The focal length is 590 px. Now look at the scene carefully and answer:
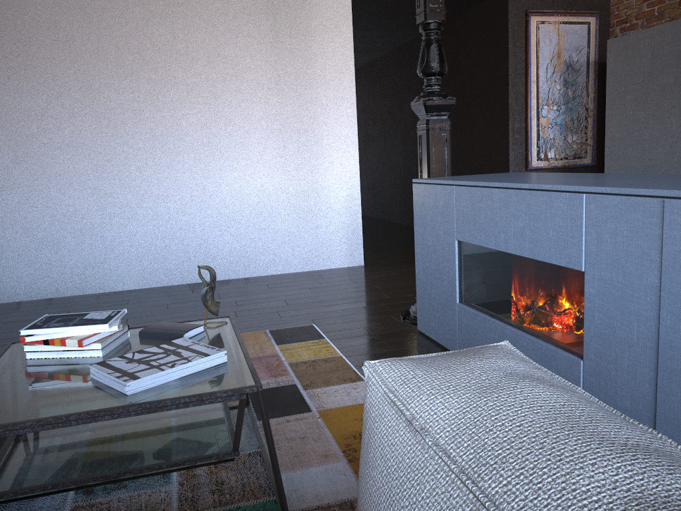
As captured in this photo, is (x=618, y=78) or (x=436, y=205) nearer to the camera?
(x=436, y=205)

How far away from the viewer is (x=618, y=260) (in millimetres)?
1726

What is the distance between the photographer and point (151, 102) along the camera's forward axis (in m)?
4.69

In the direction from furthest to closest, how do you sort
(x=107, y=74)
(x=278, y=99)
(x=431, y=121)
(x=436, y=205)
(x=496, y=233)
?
(x=278, y=99), (x=107, y=74), (x=431, y=121), (x=436, y=205), (x=496, y=233)

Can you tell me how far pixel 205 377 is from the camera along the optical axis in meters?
1.58

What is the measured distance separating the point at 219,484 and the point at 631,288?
1.35 m

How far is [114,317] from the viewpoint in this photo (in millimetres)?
1889

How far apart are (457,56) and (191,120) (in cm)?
316

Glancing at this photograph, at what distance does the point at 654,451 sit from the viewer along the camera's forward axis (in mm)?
612

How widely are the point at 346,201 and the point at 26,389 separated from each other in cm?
389

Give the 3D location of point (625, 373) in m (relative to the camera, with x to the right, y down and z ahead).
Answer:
(0.84, 0.34, 1.74)

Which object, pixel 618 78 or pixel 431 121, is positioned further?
pixel 618 78

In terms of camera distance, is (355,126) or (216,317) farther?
(355,126)

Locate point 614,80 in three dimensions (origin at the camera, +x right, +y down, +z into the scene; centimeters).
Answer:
(222, -145, 478)

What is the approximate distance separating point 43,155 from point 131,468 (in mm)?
3752

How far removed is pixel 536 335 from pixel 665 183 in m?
0.71

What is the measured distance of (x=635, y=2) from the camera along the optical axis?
17.7 ft

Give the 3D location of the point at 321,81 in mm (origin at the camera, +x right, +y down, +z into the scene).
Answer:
(-162, -1518, 5036)

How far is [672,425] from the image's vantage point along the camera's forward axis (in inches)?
62.5

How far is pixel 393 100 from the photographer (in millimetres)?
8326

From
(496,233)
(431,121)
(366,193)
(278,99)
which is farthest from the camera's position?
(366,193)

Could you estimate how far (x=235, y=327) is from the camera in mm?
2041

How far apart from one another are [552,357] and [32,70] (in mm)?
4240
